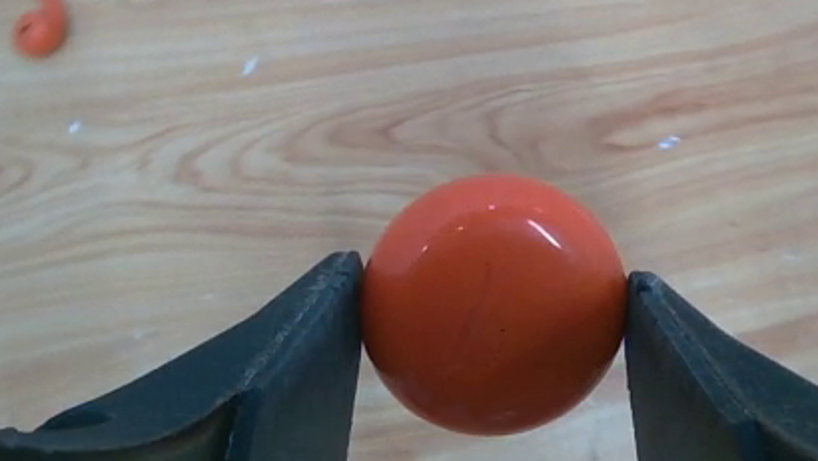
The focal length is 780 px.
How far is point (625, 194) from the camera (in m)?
0.304
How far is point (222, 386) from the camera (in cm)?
8.5
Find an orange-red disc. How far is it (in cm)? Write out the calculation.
Position in the image: (495, 278)
Opposite edges: (364, 305), (623, 305)
Span in the image = 623 - 364 = 259 px
Physical span ≈ 4.5 cm
Distance = focal length · physical span / span in the image = 780 · 4.5 / 259 = 13.6 cm
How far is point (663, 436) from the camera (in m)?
0.113
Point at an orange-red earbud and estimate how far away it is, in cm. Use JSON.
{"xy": [38, 28], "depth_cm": 27.5}
